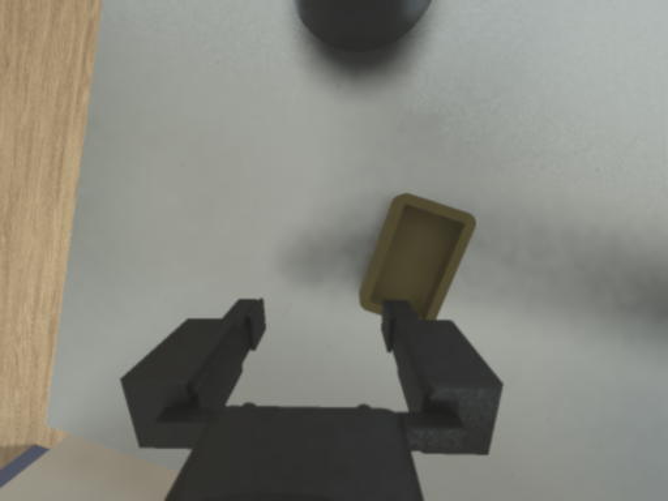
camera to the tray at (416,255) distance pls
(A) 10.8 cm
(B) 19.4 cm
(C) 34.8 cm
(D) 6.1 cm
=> B
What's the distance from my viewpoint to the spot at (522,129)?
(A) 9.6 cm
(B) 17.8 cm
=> B
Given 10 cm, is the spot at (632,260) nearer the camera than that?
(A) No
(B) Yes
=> A
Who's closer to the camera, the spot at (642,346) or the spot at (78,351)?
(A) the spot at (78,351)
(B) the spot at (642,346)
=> B
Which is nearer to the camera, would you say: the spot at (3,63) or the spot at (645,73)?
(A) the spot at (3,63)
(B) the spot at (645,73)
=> B
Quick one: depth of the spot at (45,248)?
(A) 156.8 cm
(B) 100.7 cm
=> B
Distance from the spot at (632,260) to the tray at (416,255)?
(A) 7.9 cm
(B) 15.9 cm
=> B
